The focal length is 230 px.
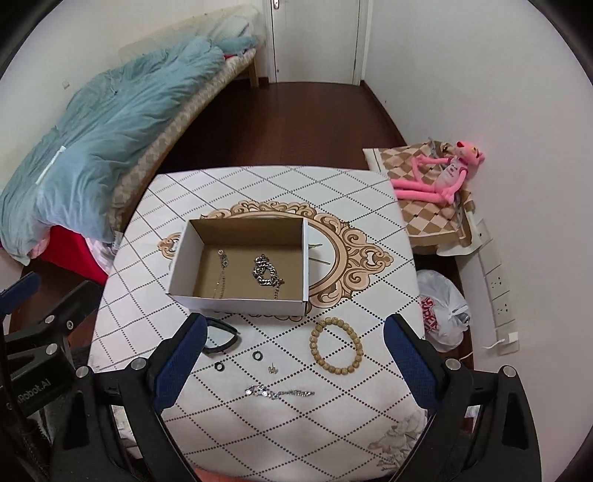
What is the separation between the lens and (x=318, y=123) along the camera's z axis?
4.526ft

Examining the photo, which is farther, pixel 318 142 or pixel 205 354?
pixel 318 142

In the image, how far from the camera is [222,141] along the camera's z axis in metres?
1.289

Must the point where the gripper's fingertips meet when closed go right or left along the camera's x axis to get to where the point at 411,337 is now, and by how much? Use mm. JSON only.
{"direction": "right", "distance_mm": 48}

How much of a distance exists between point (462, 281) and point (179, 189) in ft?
3.115

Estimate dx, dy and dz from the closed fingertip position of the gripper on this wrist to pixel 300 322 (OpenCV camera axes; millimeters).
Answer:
(7, 62, 178)

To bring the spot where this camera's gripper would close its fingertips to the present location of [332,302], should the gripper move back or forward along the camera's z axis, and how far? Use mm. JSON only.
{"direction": "forward", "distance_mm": 192}

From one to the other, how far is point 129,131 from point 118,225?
27.5 centimetres

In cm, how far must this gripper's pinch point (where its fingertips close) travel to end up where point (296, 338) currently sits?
18.5

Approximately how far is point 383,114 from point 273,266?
1.673 m

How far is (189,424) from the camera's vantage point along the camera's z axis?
0.743 ft

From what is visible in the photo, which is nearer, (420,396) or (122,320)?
(420,396)

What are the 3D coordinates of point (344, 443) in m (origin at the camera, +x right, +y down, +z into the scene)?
(0.065, 0.251, 0.217)

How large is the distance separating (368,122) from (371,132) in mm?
148

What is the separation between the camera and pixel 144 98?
21.13 inches

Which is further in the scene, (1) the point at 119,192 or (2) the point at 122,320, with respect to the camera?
(1) the point at 119,192

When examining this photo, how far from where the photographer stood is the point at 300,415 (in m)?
0.241

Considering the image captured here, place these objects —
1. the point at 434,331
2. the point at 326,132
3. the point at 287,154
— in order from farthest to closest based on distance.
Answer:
the point at 326,132, the point at 287,154, the point at 434,331

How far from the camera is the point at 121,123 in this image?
0.443 m

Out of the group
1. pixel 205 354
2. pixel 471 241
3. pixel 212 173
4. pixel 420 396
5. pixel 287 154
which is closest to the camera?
pixel 420 396

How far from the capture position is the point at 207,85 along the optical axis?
84.3 cm

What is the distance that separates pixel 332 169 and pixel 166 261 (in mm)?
378

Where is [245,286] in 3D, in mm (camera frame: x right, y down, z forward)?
(-73, 52, 333)

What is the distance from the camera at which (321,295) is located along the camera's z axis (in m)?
0.326

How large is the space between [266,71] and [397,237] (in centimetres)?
229.9

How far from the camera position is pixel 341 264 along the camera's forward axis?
0.350 meters

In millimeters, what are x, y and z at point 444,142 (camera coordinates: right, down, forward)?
(612, -447, 711)
